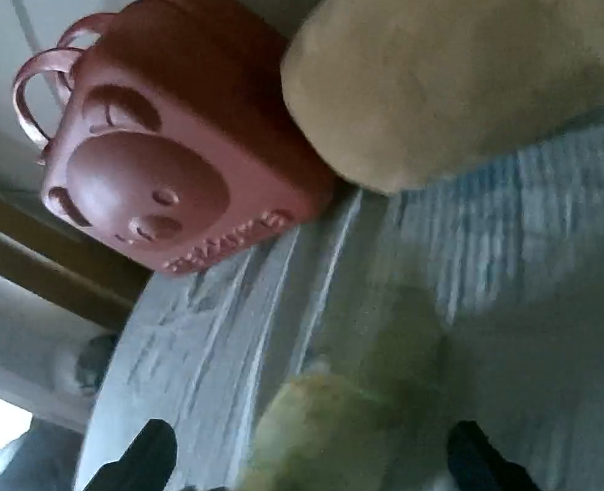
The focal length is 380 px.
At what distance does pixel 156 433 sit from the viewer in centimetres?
9.3

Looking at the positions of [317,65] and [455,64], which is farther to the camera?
[317,65]

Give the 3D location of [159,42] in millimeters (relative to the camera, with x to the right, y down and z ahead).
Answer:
(-88, -132, 204)

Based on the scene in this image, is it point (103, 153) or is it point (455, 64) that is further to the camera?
point (103, 153)

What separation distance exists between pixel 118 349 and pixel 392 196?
1.599 ft

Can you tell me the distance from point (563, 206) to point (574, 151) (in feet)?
0.136

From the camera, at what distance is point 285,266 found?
306 mm

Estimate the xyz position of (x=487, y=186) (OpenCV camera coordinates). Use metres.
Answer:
(0.110, -0.039, 0.208)

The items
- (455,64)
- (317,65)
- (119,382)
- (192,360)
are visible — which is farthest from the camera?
(119,382)

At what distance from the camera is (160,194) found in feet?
0.879

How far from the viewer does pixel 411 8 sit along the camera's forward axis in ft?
0.429

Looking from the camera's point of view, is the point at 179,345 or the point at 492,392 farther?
the point at 179,345

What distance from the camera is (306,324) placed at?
0.252m

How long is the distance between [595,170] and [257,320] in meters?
0.259

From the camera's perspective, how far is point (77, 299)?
2.269 feet

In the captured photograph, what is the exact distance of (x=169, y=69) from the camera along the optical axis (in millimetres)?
208

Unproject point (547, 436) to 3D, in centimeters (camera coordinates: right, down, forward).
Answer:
(9.9, 7.1, 11.4)

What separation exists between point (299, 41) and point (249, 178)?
10.1 cm

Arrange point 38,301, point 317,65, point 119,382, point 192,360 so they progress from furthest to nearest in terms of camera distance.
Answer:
point 38,301, point 119,382, point 192,360, point 317,65

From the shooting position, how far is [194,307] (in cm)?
39.6

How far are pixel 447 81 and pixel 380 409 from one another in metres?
0.145

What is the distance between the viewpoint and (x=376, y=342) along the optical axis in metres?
0.205

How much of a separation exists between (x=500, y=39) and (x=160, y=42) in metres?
0.190
